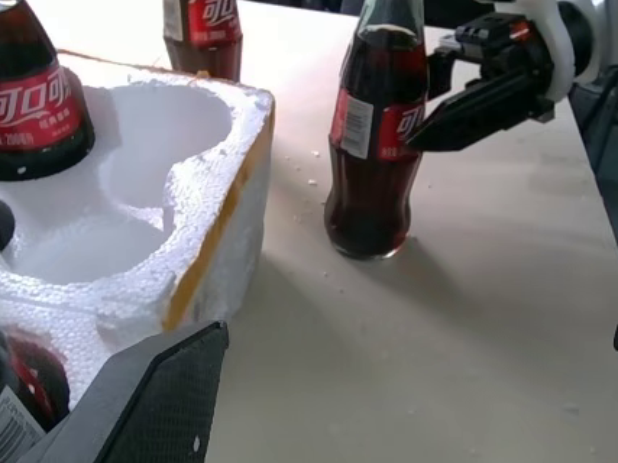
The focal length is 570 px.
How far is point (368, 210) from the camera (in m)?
0.33
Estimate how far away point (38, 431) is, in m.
0.15
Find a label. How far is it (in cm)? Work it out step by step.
Position in the image: (31, 113)
Edge pixels: (17, 80), (31, 150)
Span in the image = √((31 − 17)² + (150 − 80)²) = 71 px
Actual span ≈ 3.0 cm
Distance = focal length × actual span / span in the image = 570 × 3.0 / 71 = 24.1 cm
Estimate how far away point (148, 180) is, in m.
0.27
